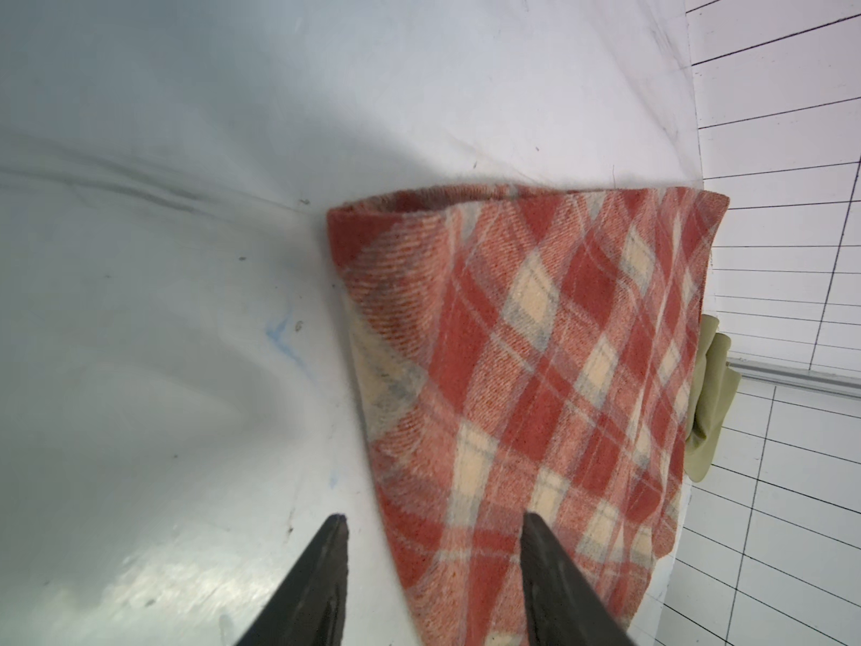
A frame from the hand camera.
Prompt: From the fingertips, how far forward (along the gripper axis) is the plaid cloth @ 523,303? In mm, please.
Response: 108

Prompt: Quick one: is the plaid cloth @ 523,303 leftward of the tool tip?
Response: no

